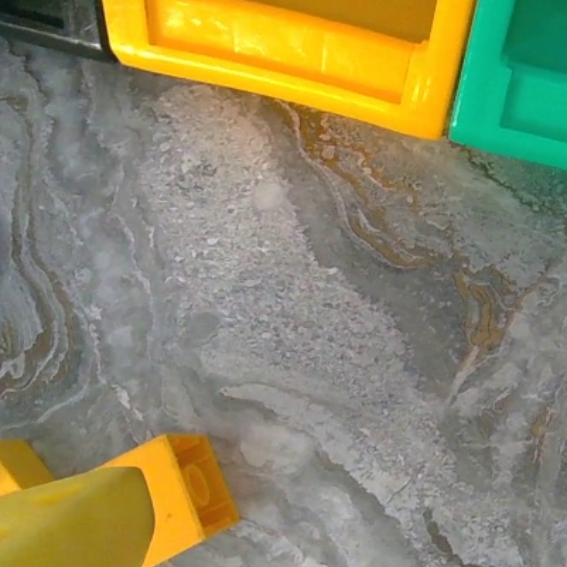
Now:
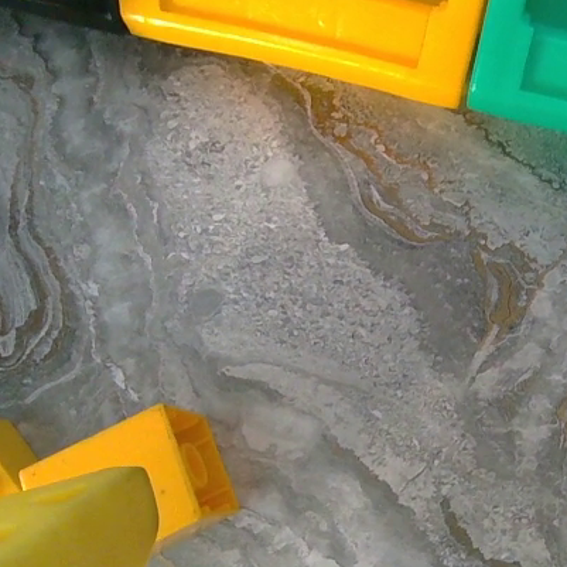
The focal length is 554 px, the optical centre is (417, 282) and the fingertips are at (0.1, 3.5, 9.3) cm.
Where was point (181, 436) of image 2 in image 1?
[184, 457]
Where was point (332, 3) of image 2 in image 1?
[317, 39]
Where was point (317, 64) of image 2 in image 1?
[303, 96]
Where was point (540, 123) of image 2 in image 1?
[519, 157]
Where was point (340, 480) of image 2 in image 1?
[331, 493]
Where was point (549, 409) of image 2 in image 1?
[524, 426]
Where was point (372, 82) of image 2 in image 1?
[357, 114]
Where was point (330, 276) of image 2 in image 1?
[319, 299]
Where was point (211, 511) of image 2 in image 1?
[213, 528]
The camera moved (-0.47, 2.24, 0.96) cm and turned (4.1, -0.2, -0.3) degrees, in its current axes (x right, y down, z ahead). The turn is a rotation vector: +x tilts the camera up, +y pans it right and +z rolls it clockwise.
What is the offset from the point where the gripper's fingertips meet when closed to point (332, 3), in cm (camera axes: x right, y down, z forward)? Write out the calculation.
In image 1: (317, 39)
Lens distortion: small
With the camera's turn undone = (317, 39) rotated by (-4.1, 0.2, 0.3) degrees = (323, 85)
Shift in y = 85 - 3 = 82 px
Pixels from centre = 85 - 282 = -197 px
Depth = (focal length * move down - pixels from centre * move ahead) / shift = (554 * 2.24 - (-197) * 0.96) / 82 = (1240.96 - (-189.12)) / 82 = 1430.08 / 82 = 17.4 cm
Right of the camera = (x - centre x) * depth / focal length = (332 - 417) * 17.4 / 554 = -2.7 cm
Down from the camera = (y - centre y) * depth / focal length = (3 - 282) * 17.4 / 554 = -8.8 cm
From the fingertips = (right, down, depth) - fingertips = (-2.7, -8.8, 17.4) - (0.1, 3.5, 9.3) = (-2.8, -12.3, 8.1) cm
Is that point where the fingertips would close? no
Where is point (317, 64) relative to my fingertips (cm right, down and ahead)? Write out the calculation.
In image 1: (303, 96)
Lens distortion: small
With the camera's turn undone = (303, 96) rotated by (-4.1, 0.2, 0.3) degrees = (308, 139)
Shift in y = 139 - 64 = 75 px
Pixels from centre = 139 - 282 = -143 px
Depth = (focal length * move down - pixels from centre * move ahead) / shift = (554 * 2.24 - (-143) * 0.96) / 75 = (1240.96 - (-137.28)) / 75 = 1378.24 / 75 = 18.4 cm
Right of the camera = (x - centre x) * depth / focal length = (317 - 417) * 18.4 / 554 = -3.3 cm
Down from the camera = (y - centre y) * depth / focal length = (64 - 282) * 18.4 / 554 = -7.2 cm
From the fingertips = (right, down, depth) - fingertips = (-3.3, -7.2, 18.4) - (0.1, 3.5, 9.3) = (-3.4, -10.7, 9.1) cm
Is that point where the fingertips would close? no
